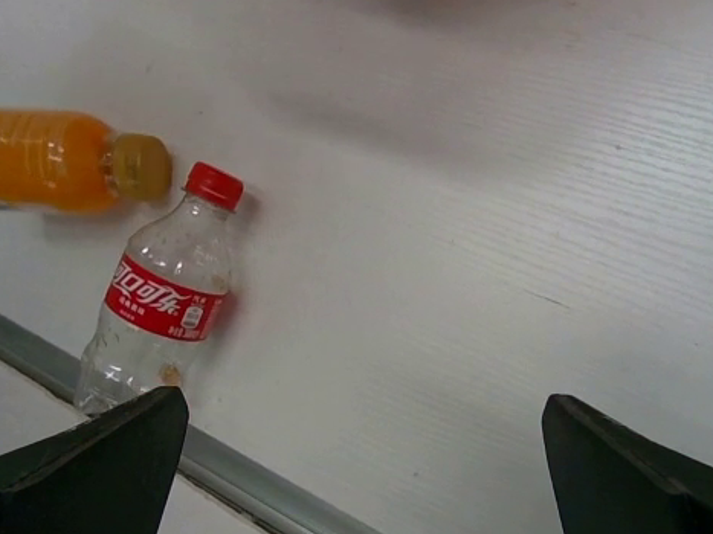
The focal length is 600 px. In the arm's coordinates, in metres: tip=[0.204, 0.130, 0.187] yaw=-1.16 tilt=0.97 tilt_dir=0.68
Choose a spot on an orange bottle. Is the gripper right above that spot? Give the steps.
Orange bottle: pixel (45, 159)
Spot straight below the gripper: (499, 381)
Gap right in the image ≈ -0.252 m
Gap up in the image ≈ 0.127 m
Image right, in the arm's axes = (cos(yaw), sin(yaw)) = (cos(-1.16), sin(-1.16)) = (0.399, -0.917)
Image up, in the arm's axes = (-sin(yaw), cos(yaw)) = (0.917, 0.399)
Move = gap right * image right + gap up * image up = -0.252 * (0.399, -0.917) + 0.127 * (0.917, 0.399) = (0.016, 0.282) m
Goal = tip + move = (0.204, 0.130) + (0.016, 0.282) = (0.220, 0.412) m
Length of the move = sqrt(0.016^2 + 0.282^2) = 0.282 m
Lined up (within 0.02 m)? 0.282 >= 0.02, so no
